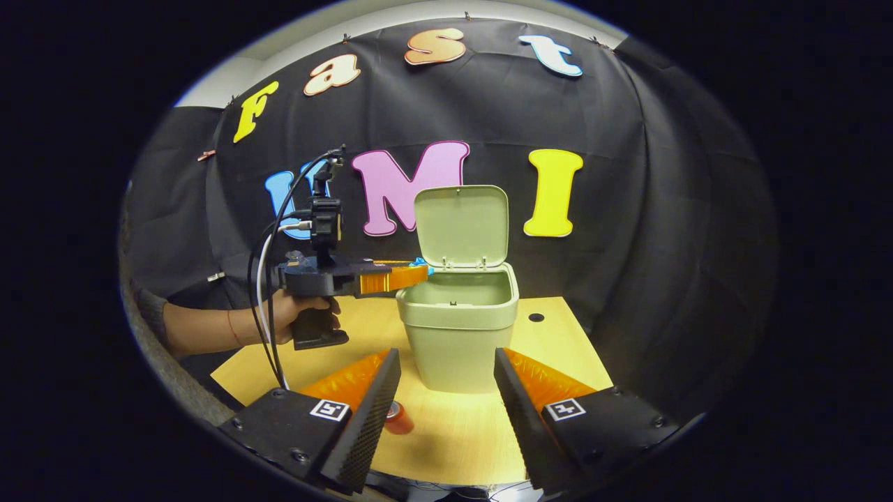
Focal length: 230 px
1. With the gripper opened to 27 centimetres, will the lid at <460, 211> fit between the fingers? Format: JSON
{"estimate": true}
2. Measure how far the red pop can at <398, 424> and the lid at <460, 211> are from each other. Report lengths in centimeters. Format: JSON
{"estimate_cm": 46.9}
